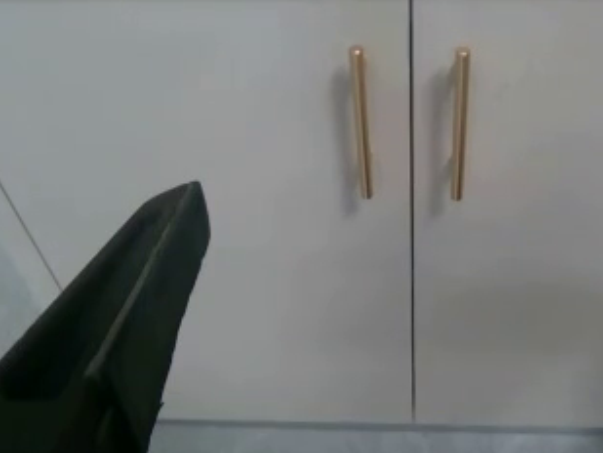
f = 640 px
Prompt: Based on this photo, what's the distance between the cabinet doors located at (x=561, y=205) and pixel (x=408, y=139), in cm? Answer in a sentence.
Response: Measured in 3D, the distance from the cabinet doors located at (x=561, y=205) to pixel (x=408, y=139) is 17.0 centimetres.

Prompt: Which is further into the scene, pixel (x=510, y=387) or pixel (x=408, y=139)? Answer in a sentence.
Response: Between pixel (x=510, y=387) and pixel (x=408, y=139), the one lying at greater depth is pixel (x=510, y=387).

Prompt: What's the range from the camera to the cabinet doors located at (x=561, y=205), in cm? Answer in a sentence.
Response: The scene depth at the cabinet doors located at (x=561, y=205) is 59.4 centimetres.

Prompt: How far from pixel (x=45, y=190) is pixel (x=463, y=397), in cm? Answer in a sentence.
Response: The straight-line distance between pixel (x=463, y=397) and pixel (x=45, y=190) is 58.0 centimetres.

Prompt: is pixel (x=192, y=73) more distant from the lens than pixel (x=602, y=309)
Response: no

Prompt: At what distance from the camera does pixel (x=463, y=397) appear, in cm? Answer in a sentence.
Response: Pixel (x=463, y=397) has a depth from the camera of 86.0 centimetres.

